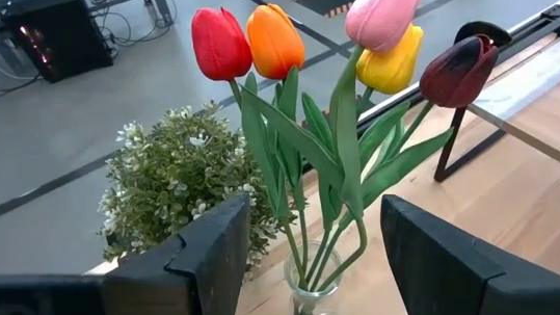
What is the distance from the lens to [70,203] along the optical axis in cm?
164.4

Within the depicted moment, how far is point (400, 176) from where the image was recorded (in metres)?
0.237

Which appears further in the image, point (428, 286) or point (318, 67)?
point (318, 67)

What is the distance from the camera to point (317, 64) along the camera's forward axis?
7.196 ft

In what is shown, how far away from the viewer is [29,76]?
8.047ft

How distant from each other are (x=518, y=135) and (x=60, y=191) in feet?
6.314

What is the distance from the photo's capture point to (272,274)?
1.345 feet

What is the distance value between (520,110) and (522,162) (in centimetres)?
17.6

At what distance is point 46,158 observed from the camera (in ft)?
6.167

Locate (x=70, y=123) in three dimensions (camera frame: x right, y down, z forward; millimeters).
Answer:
(-1275, -209, 2066)

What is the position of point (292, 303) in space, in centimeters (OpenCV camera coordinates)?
(1.2, 13.4, 31.2)

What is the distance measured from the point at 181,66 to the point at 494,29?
2.086 meters

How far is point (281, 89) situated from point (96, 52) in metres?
2.602

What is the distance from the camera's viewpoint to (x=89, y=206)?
162.0cm

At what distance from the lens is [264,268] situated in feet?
1.365

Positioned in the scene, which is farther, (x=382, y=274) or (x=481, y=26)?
(x=481, y=26)

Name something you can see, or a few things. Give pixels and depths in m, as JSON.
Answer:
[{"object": "bushy pale-green plant", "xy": [180, 180], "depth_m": 0.267}]

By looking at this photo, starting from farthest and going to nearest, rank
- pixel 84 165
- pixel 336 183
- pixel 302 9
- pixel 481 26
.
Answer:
pixel 302 9 > pixel 84 165 > pixel 481 26 > pixel 336 183
